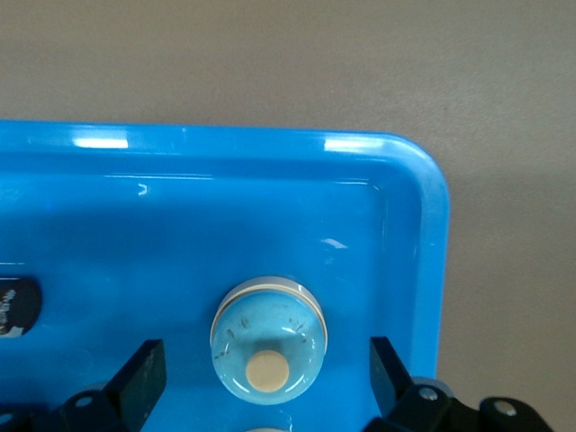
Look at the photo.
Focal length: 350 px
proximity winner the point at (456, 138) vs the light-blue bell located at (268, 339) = The light-blue bell located at (268, 339)
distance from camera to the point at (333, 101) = 19.0 cm
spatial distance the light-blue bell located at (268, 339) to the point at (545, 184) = 17.9 cm
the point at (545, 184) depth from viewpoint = 19.9 cm
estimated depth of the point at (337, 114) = 19.1 cm
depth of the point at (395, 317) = 18.7 cm
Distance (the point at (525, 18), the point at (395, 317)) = 17.7 cm
